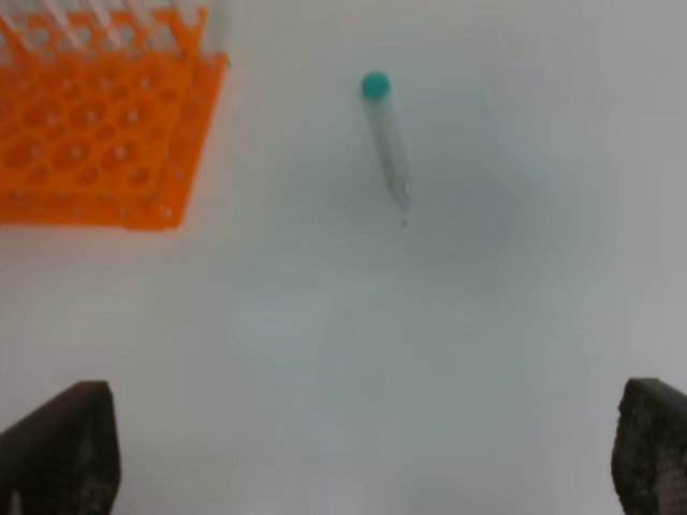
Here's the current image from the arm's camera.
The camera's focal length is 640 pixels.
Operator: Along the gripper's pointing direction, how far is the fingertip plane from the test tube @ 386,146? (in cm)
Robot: 37.5
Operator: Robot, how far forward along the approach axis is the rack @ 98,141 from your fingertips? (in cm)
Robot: 34.6
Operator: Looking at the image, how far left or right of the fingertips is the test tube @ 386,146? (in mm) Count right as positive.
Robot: 30
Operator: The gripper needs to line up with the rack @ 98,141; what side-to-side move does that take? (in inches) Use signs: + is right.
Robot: -6.7
